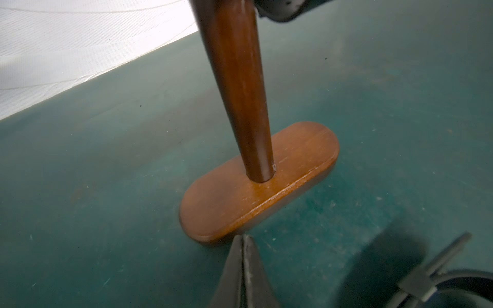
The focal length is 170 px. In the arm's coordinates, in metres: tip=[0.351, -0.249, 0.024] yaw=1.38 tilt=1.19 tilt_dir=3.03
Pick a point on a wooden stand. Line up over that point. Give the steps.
Wooden stand: pixel (226, 201)
Spot straight below the gripper: (248, 253)
Error right in the image ≈ -0.011 m
Error up in the image ≈ 0.025 m
Image right, in the arm's axes = (cos(yaw), sin(yaw)) = (cos(1.38), sin(1.38)) = (0.190, 0.982)
Image up, in the arm's axes = (-sin(yaw), cos(yaw)) = (-0.982, 0.190)
Move = error right · image right + error up · image up = -0.011 · (0.190, 0.982) + 0.025 · (-0.982, 0.190) = (-0.027, -0.006) m
New position = tip + move = (0.351, -0.249) + (-0.027, -0.006) = (0.324, -0.255) m
Length of the move = √((-0.027)² + (-0.006)²) = 0.028 m
Already lined up (within 0.02 m)? 0.028 ≥ 0.02, so no
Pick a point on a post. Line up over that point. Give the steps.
Post: pixel (226, 21)
Spot straight below the gripper: (248, 253)
Error right in the image ≈ 0.014 m (measured in the arm's xy plane; from this camera angle, the point appears left of the landing spot)
Error up in the image ≈ 0.033 m
Image right, in the arm's axes = (cos(yaw), sin(yaw)) = (cos(1.38), sin(1.38)) = (0.190, 0.982)
Image up, in the arm's axes = (-sin(yaw), cos(yaw)) = (-0.982, 0.190)
Move = error right · image right + error up · image up = 0.014 · (0.190, 0.982) + 0.033 · (-0.982, 0.190) = (-0.030, 0.020) m
New position = tip + move = (0.351, -0.249) + (-0.030, 0.020) = (0.321, -0.229) m
Length of the move = √((-0.030)² + 0.020²) = 0.036 m
Already lined up (within 0.02 m)? 0.036 ≥ 0.02, so no
